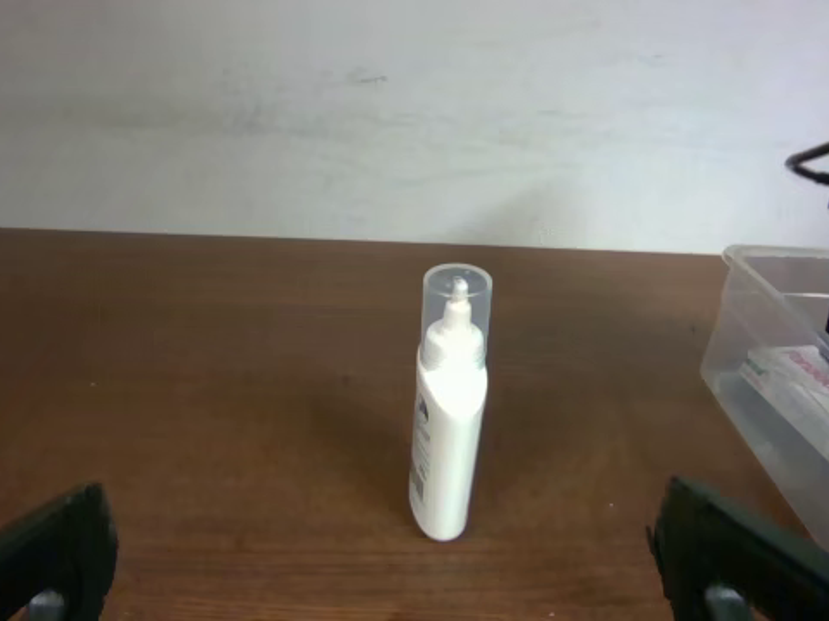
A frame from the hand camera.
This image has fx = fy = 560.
- breadth of the bottle at (451, 376) (centimetres): 3.0
- the bottle at (451, 376) observed depth (centimetres): 24.5
- the container at (809, 451) distance from viewpoint (centimetres): 30.1
- the container at (809, 451)–the bottle at (451, 376) distance (centimetres): 21.3
